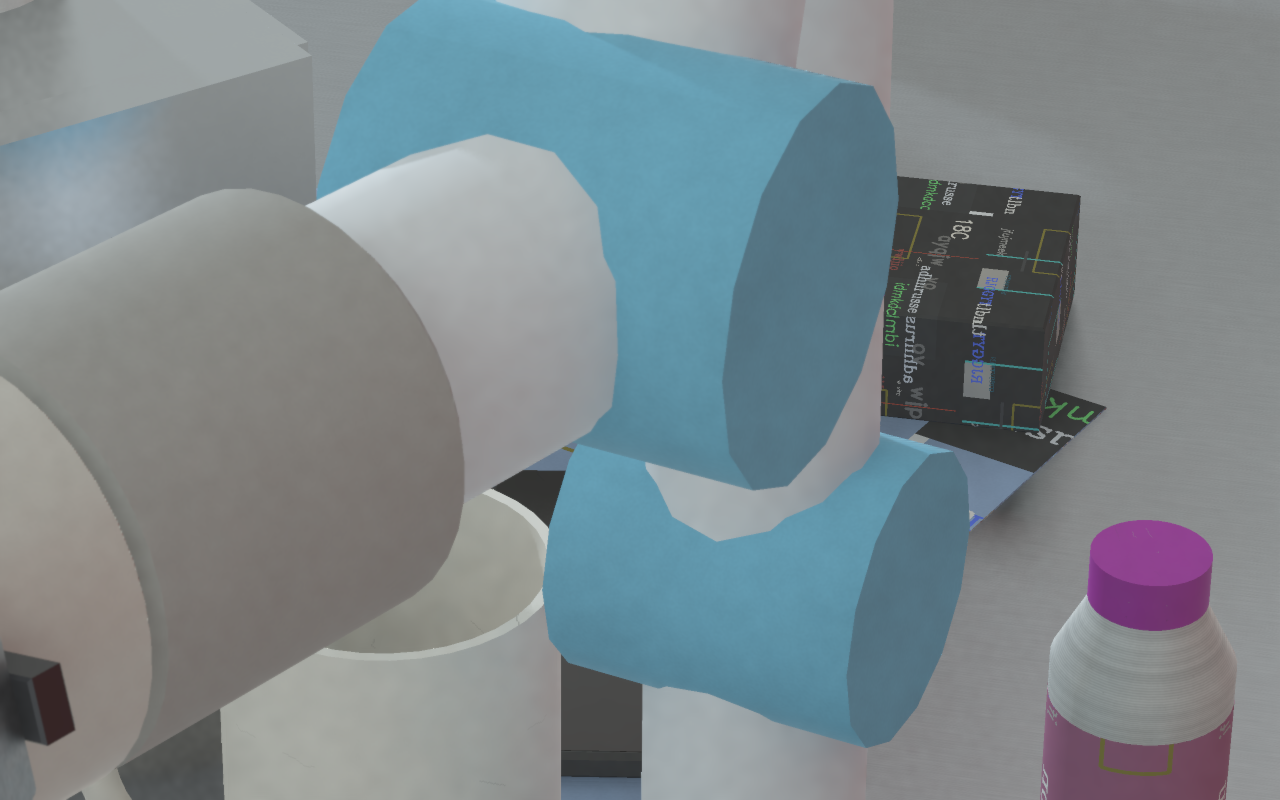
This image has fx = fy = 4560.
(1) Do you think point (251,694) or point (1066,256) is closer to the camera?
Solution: Point (251,694)
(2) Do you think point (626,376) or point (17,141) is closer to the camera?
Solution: Point (626,376)
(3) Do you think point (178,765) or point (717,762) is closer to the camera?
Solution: Point (717,762)
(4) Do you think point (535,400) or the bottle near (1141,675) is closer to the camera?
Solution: Point (535,400)
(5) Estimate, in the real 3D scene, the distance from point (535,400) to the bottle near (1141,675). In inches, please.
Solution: Approximately 18 inches
